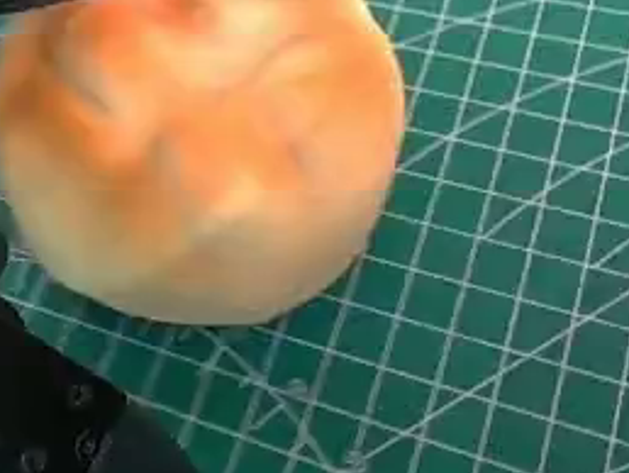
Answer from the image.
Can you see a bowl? Nope
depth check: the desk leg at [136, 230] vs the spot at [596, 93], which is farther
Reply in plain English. I can't tell, because I don't see any desk leg.
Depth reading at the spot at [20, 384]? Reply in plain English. Seen from the camera, the spot at [20, 384] lies at a depth of 3.7in.
